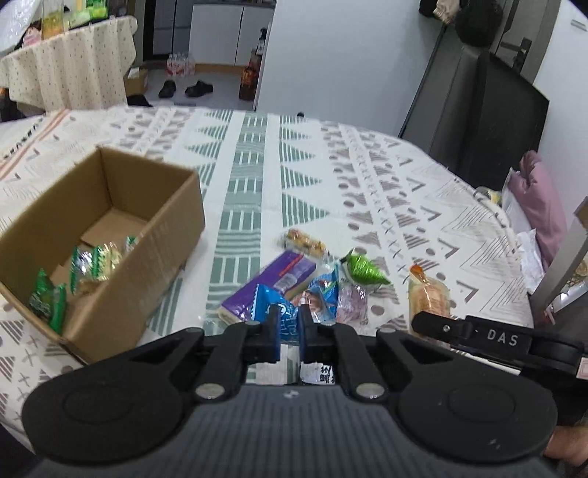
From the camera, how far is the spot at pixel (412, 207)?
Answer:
0.452 m
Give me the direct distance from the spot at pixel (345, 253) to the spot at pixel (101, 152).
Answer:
0.338 m
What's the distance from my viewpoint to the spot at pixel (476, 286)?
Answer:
0.347 m
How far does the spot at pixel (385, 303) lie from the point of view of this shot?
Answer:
0.308 m
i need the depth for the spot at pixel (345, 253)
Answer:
0.356 m
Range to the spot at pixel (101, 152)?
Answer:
0.260 m
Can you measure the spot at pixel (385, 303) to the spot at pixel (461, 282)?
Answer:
0.151 m
